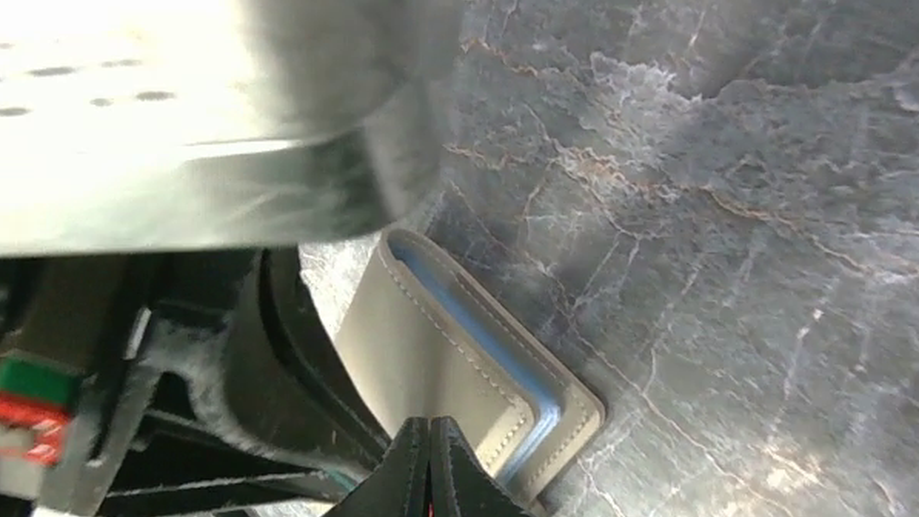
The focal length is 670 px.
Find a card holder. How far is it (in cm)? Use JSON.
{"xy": [442, 357], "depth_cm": 18.7}
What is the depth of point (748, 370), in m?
0.149
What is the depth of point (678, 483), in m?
0.168
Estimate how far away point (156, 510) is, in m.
0.158
